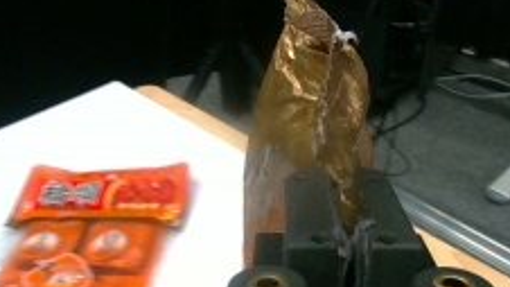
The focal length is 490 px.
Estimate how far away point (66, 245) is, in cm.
46.9
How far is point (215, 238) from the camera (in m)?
0.500
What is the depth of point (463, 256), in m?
0.500
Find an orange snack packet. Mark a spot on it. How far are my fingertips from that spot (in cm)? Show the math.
Where the fingertips would meet: pixel (322, 213), depth ≈ 11.2 cm
Orange snack packet: pixel (136, 193), depth ≈ 54.0 cm
Forward = object depth − fingertip depth = 54.0 − 11.2 = 42.8 cm
Right of the fingertips ≈ -17.0 cm
Down from the fingertips ≈ 0.3 cm
Distance = √(forward² + right² + down²) = √(42.8² + (-17.0)² + 0.3²) = 46.1 cm
